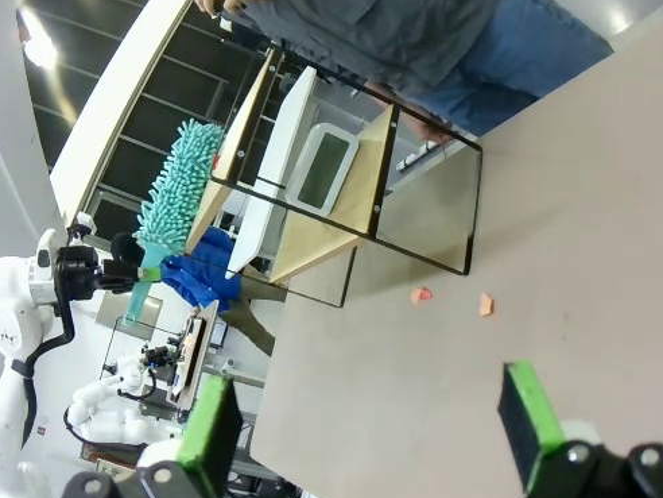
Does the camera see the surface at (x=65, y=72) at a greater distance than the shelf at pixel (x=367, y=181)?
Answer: Yes
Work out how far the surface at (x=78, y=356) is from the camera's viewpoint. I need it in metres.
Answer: I'd say 4.83 meters.
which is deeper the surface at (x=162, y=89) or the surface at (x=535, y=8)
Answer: The surface at (x=162, y=89) lies farther out.
